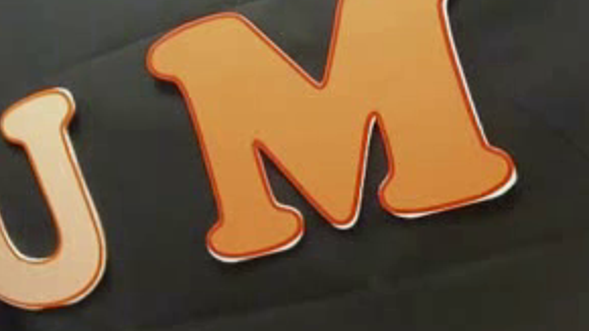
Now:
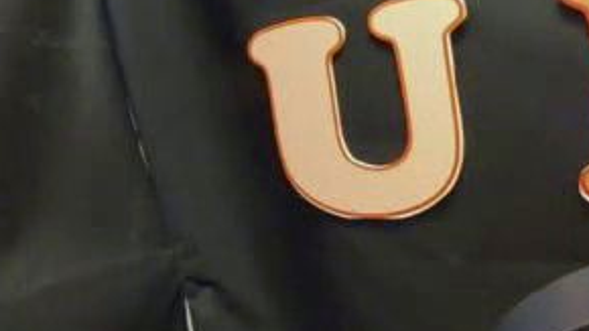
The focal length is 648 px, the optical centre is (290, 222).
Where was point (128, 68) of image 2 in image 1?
out of view
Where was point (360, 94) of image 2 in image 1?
[11, 196]
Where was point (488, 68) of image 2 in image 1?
[108, 151]
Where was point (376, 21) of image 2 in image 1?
[6, 126]
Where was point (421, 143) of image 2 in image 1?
[69, 232]
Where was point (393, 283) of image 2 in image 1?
out of view
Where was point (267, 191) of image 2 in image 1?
out of view
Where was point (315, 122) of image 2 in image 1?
out of view
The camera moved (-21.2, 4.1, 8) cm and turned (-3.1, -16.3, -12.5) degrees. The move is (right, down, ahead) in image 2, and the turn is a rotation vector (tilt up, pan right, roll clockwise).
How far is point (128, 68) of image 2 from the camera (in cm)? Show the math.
Same point in image 1: out of view, so can't triangulate
Estimated depth ≈ 103.1 cm
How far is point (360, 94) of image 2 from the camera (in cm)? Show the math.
Same point in image 1: (11, 196)
Lens distortion: too large to triangulate
Estimated depth ≈ 84.5 cm
